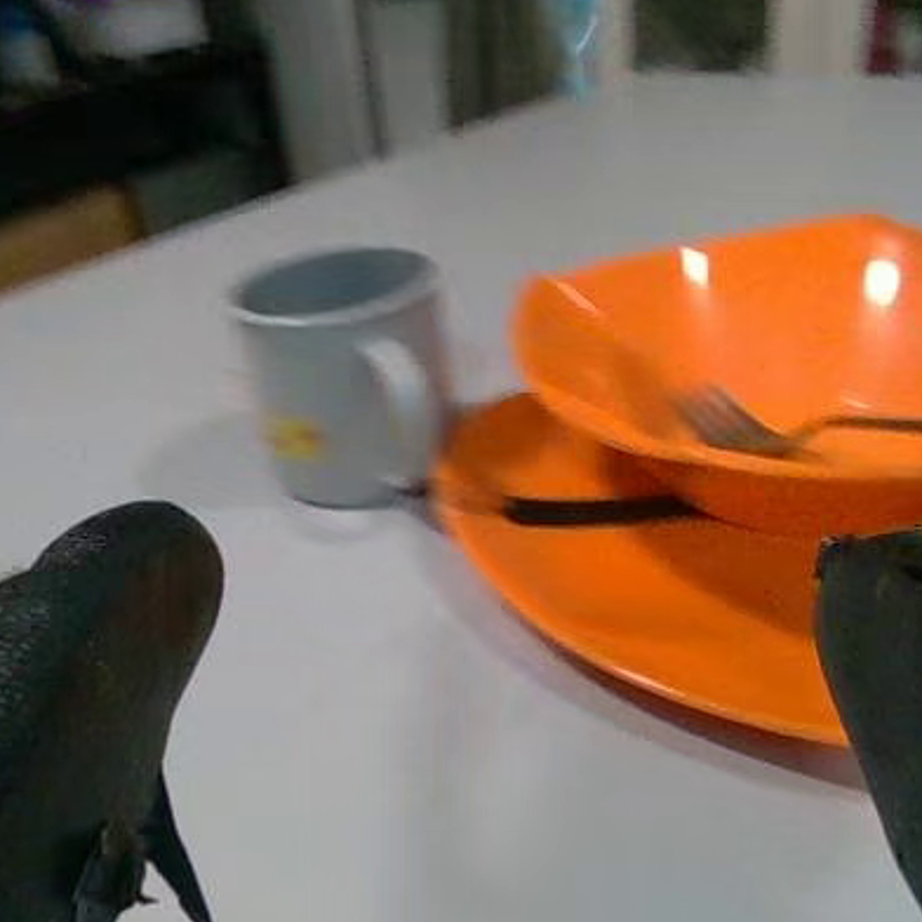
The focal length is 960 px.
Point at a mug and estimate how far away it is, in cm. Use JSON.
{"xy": [342, 372], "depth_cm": 32.6}
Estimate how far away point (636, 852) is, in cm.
22.2
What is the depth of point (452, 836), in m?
0.23
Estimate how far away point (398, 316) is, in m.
0.32
